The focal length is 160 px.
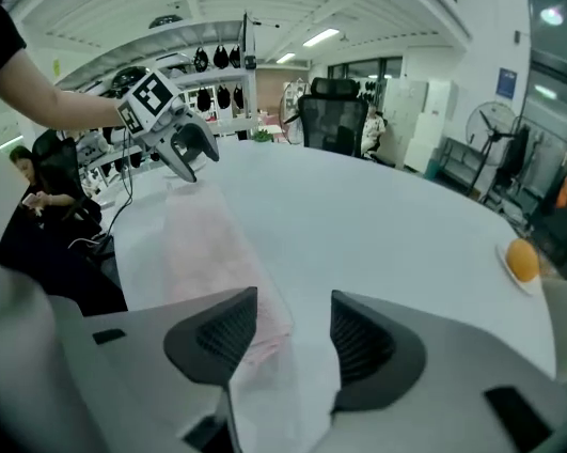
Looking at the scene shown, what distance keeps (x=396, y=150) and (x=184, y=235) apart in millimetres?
3638

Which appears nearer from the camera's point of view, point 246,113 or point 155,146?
point 155,146

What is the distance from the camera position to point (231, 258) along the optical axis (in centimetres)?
23.1

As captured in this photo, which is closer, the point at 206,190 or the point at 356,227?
the point at 356,227

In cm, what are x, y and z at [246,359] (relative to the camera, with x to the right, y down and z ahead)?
(-3.8, 13.3, 13.6)

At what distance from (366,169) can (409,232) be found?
0.278 meters

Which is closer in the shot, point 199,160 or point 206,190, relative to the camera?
point 206,190

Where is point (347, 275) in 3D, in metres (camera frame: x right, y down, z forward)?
(0.084, 0.065, 0.200)

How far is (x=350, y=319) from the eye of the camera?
0.245ft

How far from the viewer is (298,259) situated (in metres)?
0.224

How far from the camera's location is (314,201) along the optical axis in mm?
325

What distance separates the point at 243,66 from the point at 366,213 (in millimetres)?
1314

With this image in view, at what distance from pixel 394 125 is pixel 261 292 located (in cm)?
371.4

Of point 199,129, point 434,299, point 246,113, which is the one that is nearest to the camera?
point 434,299

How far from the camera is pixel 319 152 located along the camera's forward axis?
22.23 inches

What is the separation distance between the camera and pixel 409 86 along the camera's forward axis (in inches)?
69.45

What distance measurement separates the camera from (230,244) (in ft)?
0.818

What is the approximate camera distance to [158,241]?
25.5 cm

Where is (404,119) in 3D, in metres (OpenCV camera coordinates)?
(2.236, -1.972, 2.150)

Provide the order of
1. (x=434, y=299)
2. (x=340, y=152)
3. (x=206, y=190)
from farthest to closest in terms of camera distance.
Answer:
(x=340, y=152) → (x=206, y=190) → (x=434, y=299)

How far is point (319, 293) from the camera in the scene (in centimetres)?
18.6

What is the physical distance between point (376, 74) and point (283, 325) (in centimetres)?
536.8

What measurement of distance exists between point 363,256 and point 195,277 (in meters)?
0.239
